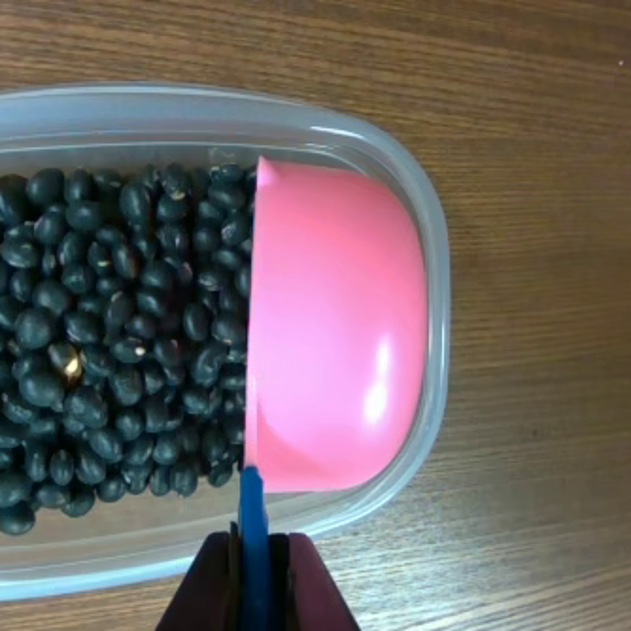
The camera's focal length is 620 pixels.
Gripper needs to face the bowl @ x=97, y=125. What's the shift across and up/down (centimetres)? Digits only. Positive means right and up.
[-3.6, 5.8]

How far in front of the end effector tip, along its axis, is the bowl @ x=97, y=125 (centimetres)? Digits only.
7.1

